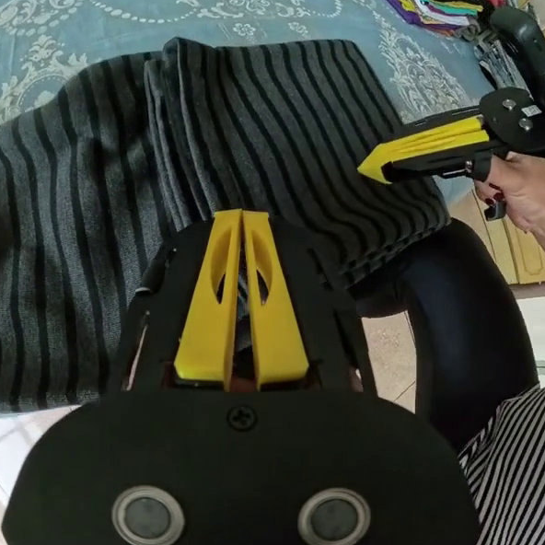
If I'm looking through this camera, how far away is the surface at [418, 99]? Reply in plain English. The surface at [418, 99] sits 0.484 m from the camera.
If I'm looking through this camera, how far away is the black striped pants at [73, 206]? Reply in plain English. The black striped pants at [73, 206] sits 0.217 m from the camera.
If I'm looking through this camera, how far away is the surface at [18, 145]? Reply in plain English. The surface at [18, 145] sits 0.175 m from the camera.
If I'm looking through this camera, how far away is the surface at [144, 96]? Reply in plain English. The surface at [144, 96] sits 0.242 m from the camera.
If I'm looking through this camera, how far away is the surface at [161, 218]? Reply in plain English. The surface at [161, 218] sits 0.257 m from the camera.
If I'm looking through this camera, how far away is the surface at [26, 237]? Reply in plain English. The surface at [26, 237] sits 0.210 m from the camera.
